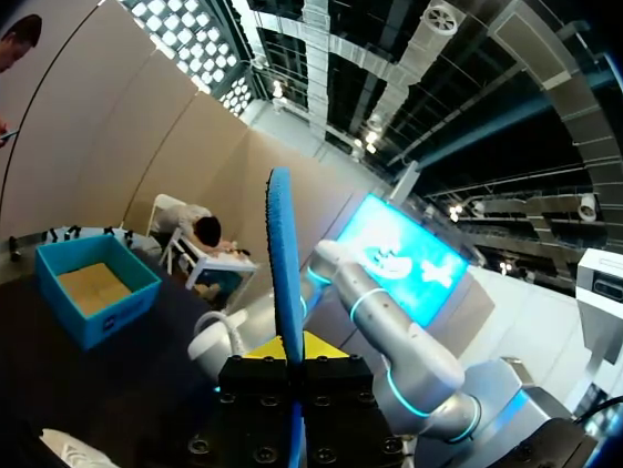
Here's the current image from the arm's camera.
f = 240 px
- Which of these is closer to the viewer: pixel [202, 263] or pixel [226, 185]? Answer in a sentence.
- Between pixel [202, 263] and pixel [226, 185], the one more in the foreground is pixel [202, 263].
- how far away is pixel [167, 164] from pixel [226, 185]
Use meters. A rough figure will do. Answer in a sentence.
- The 3D distance between pixel [226, 185] and pixel [167, 164] comes to 0.7 m.
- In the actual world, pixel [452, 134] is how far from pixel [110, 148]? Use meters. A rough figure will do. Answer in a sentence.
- The Euclidean distance from pixel [452, 134] to pixel [110, 148] measures 6.0 m.
